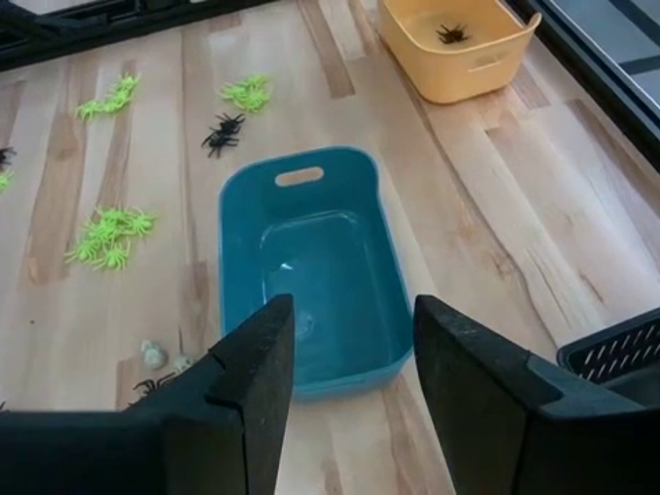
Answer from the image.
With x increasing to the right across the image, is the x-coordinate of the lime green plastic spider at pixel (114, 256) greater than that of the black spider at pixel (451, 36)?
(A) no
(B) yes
(A)

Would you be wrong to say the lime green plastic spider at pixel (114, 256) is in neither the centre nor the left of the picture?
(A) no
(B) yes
(B)

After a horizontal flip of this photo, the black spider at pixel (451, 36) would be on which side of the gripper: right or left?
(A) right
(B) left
(B)

